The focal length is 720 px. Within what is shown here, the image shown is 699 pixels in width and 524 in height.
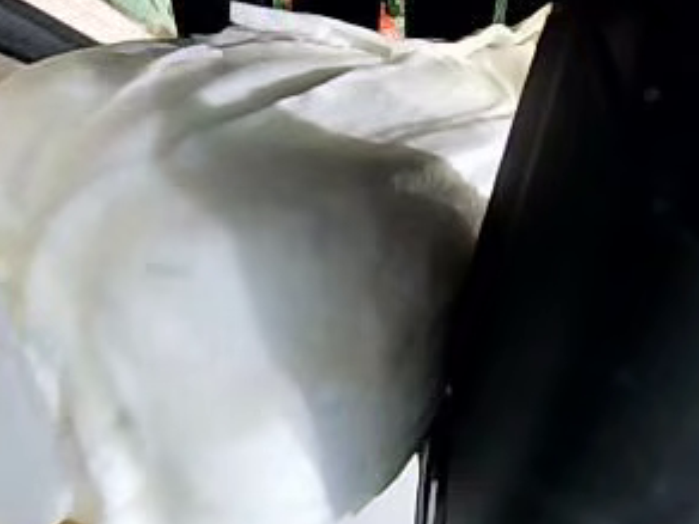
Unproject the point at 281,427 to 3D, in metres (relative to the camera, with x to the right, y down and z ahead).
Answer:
(-0.007, 0.017, 0.077)

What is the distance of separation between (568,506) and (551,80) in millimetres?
38

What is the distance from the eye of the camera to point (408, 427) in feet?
0.264

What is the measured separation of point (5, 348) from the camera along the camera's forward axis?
83 millimetres

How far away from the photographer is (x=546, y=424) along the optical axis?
0.064 metres

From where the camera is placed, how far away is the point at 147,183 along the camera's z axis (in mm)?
79

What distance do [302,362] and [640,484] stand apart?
0.034 metres

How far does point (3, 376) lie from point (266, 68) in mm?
46

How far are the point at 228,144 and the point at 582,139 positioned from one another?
0.139ft

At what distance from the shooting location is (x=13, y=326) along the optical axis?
0.082 meters

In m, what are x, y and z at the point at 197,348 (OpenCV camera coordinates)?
(-0.015, 0.009, 0.077)

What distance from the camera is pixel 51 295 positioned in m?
0.080

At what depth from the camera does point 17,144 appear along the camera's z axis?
0.087 m

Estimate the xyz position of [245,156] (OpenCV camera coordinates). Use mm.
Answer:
(-11, -12, 81)

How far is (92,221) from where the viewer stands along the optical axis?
8.0 cm

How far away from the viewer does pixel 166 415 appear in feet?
0.257
